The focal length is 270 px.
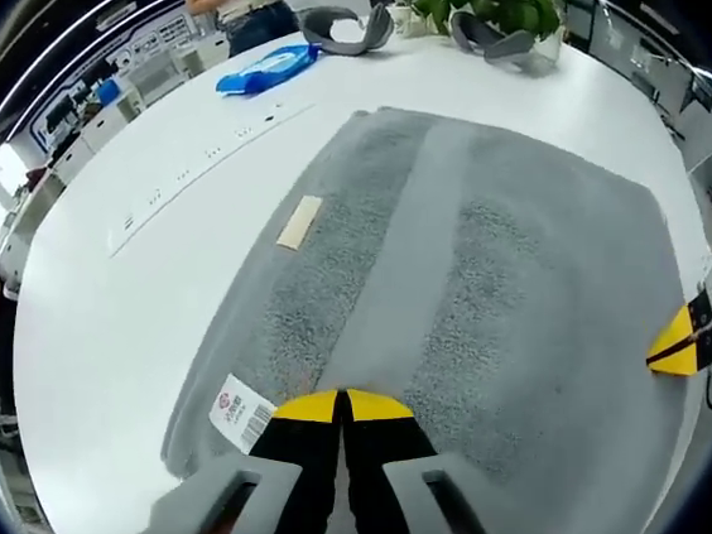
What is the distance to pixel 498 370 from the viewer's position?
0.111 meters

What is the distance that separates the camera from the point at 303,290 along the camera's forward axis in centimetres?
14.4

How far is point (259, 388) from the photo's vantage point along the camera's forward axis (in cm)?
11.8

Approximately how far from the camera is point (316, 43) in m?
0.368

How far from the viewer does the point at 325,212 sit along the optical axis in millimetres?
170

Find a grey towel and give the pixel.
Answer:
[462,279]

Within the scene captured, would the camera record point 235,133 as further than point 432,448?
Yes

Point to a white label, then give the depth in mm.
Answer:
[239, 410], 111 mm

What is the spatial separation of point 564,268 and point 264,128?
308mm

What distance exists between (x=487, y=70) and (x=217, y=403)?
0.528 meters

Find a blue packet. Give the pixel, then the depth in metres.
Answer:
(265, 68), 0.323 metres

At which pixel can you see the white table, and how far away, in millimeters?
[124,290], 172 millimeters

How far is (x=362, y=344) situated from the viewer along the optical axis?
12.7 cm

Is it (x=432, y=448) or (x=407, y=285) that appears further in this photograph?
(x=407, y=285)

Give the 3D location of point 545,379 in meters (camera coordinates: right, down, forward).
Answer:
(0.100, 0.058, 0.104)

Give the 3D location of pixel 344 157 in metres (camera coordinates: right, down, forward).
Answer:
(-0.009, -0.086, 0.198)

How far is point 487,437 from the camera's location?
96 millimetres

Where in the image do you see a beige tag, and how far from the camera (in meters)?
[299, 222], 0.169 meters

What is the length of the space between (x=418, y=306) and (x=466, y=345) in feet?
0.105

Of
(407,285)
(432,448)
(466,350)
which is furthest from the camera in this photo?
(407,285)

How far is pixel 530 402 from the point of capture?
100mm

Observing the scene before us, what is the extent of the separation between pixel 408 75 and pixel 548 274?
31.9 centimetres
